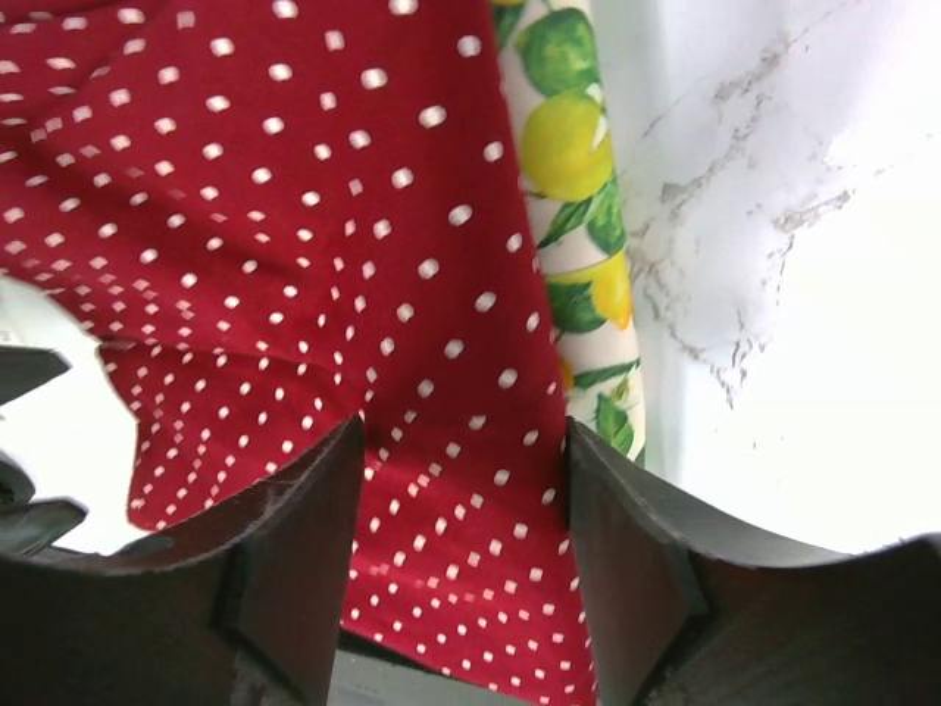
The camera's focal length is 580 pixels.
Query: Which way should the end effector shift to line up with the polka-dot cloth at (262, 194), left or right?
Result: left
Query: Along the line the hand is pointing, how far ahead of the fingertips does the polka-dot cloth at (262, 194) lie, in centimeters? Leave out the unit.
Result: 5.0
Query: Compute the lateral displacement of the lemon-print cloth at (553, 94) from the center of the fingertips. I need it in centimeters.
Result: right by 2.0
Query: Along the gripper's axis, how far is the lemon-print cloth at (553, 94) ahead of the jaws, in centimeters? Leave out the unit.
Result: 3.6
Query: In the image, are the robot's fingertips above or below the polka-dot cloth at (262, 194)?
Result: below
